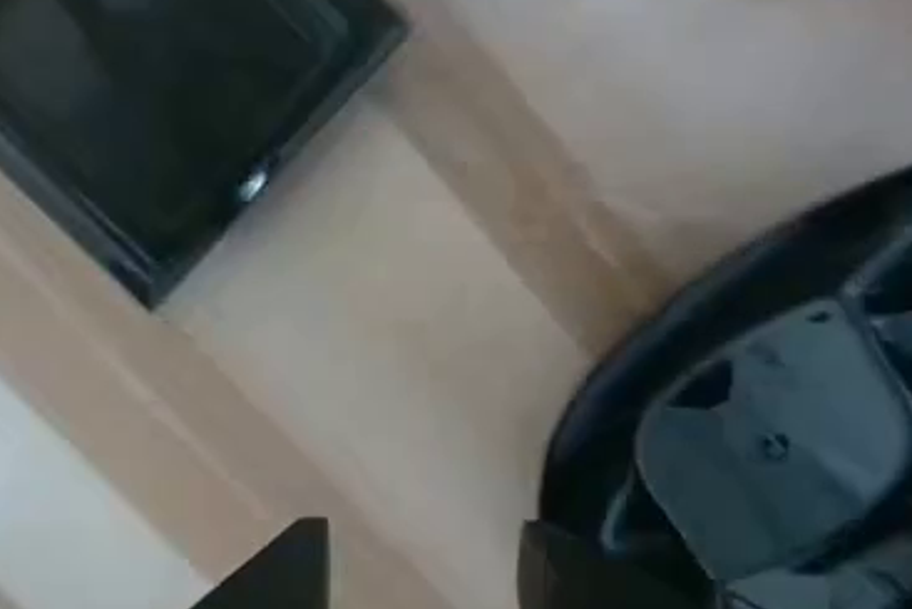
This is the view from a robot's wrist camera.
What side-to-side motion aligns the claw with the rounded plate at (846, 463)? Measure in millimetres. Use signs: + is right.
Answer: 67
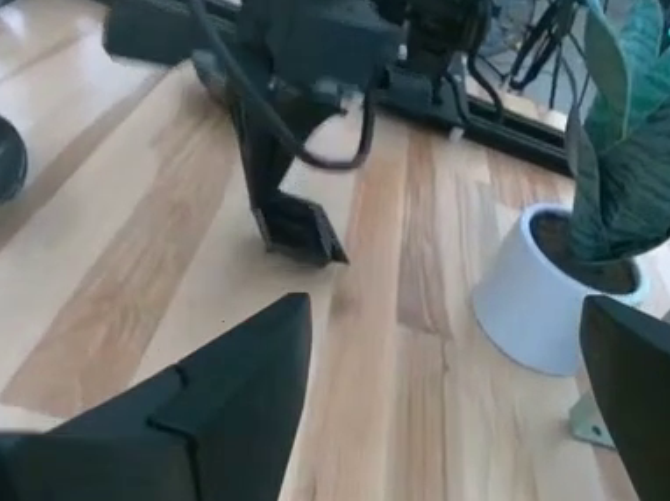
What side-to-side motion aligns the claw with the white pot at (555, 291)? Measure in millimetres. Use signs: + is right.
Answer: 86
